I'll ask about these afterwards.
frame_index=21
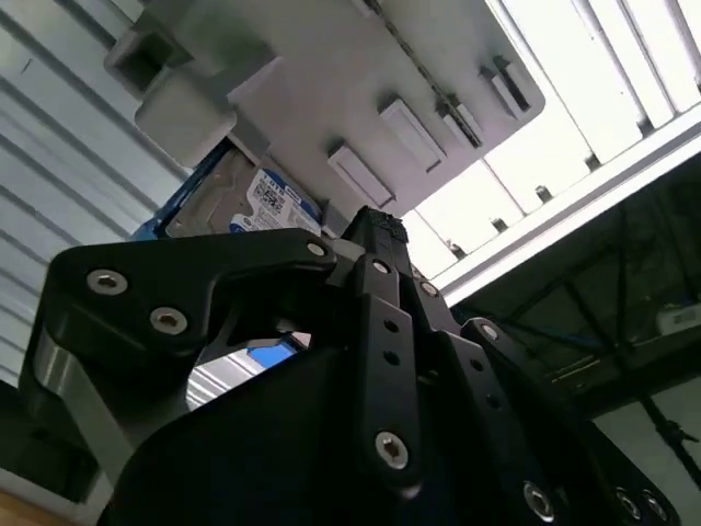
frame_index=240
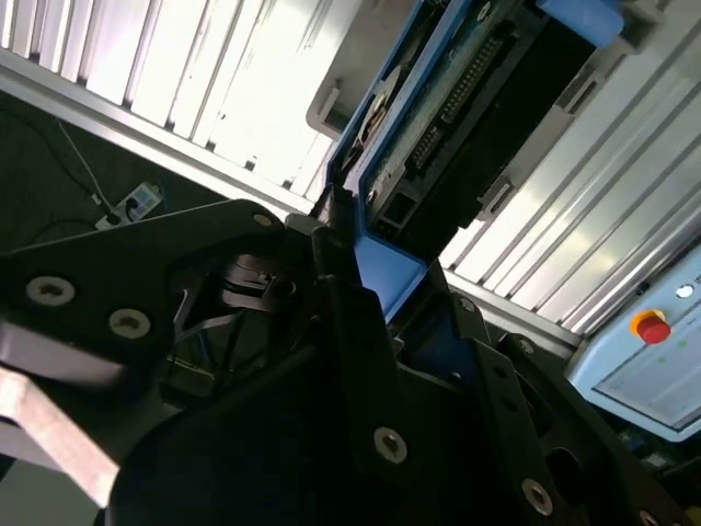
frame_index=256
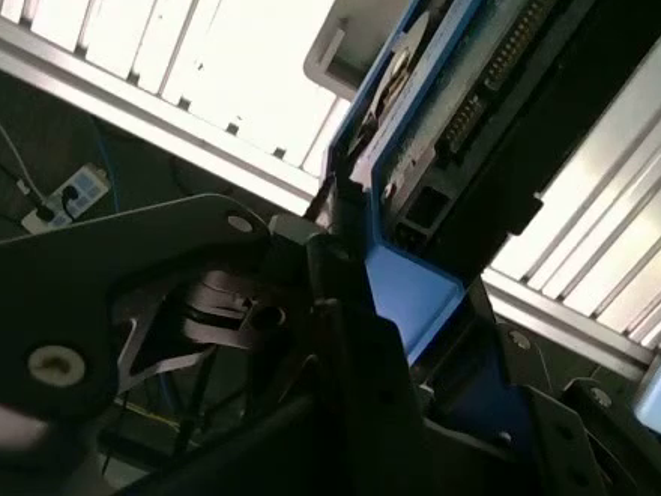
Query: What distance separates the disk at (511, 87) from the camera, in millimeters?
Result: approx. 104 millimeters
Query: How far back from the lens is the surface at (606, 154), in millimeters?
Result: approx. 464 millimeters
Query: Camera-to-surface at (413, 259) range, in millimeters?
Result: approx. 116 millimeters
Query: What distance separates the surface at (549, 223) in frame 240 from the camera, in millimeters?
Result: approx. 451 millimeters
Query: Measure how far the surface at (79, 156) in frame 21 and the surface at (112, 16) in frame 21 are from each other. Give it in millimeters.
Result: approx. 106 millimeters
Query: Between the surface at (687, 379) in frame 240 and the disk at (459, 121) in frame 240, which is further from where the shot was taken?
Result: the surface at (687, 379) in frame 240
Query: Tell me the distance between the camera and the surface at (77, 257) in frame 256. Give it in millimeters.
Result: approx. 83 millimeters
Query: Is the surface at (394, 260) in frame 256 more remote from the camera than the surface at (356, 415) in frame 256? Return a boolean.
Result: true
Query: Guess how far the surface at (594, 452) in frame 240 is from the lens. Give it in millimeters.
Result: approx. 92 millimeters
